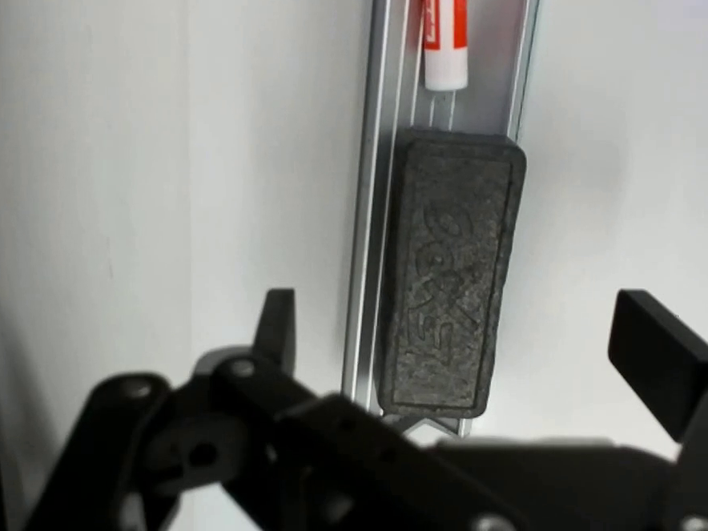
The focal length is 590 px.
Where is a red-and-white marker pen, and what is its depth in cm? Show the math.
Pixel: (452, 55)
Endpoints: (423, 22), (467, 22)
Size in pixels = 467 - 423 = 44 px
Actual size ≈ 1.9 cm
Distance = focal length · actual size / size in pixels = 590 · 1.9 / 44 = 25.5 cm
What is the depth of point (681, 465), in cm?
8.1
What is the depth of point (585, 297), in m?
0.273
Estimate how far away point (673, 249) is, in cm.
24.6
